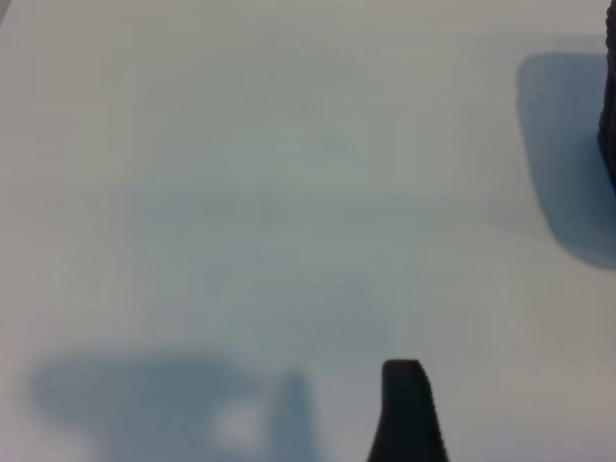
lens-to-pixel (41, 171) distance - 358mm
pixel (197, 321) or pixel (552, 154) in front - pixel (197, 321)
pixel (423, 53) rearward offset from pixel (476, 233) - 81mm
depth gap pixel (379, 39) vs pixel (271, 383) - 138mm
